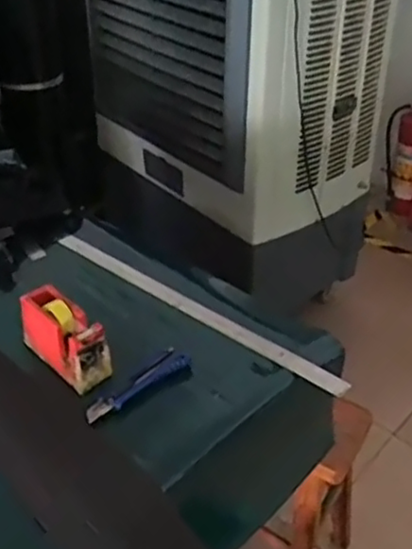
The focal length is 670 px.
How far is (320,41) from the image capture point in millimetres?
1503

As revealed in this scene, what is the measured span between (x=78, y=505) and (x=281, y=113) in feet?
3.66

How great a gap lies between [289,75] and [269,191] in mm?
291

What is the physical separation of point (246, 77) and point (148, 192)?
1.954 feet

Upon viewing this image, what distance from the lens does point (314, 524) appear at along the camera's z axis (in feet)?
4.07

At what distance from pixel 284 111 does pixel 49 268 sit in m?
0.77

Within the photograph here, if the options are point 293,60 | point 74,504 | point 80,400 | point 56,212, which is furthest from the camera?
point 293,60

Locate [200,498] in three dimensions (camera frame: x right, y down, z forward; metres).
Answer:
(-0.009, 0.349, 1.066)

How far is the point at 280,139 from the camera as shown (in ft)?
5.24

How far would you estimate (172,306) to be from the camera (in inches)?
38.37

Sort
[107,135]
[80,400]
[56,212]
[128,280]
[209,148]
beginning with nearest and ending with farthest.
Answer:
[80,400] → [128,280] → [56,212] → [209,148] → [107,135]

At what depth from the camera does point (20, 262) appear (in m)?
1.09

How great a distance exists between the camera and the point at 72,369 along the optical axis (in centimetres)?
83.3

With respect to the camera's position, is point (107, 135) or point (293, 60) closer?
point (293, 60)

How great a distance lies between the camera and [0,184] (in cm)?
117.2

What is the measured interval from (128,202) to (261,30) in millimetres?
808

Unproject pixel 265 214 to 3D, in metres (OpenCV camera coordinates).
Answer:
(0.148, -0.153, 1.676)

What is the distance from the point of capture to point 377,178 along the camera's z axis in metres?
2.59

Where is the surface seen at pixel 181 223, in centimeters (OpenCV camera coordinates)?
(-7.1, -14.9, 192.3)

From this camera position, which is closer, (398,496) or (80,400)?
(80,400)

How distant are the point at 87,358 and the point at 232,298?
30.8 cm

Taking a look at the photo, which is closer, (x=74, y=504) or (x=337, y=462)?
(x=74, y=504)

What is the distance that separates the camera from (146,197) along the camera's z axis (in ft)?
6.58
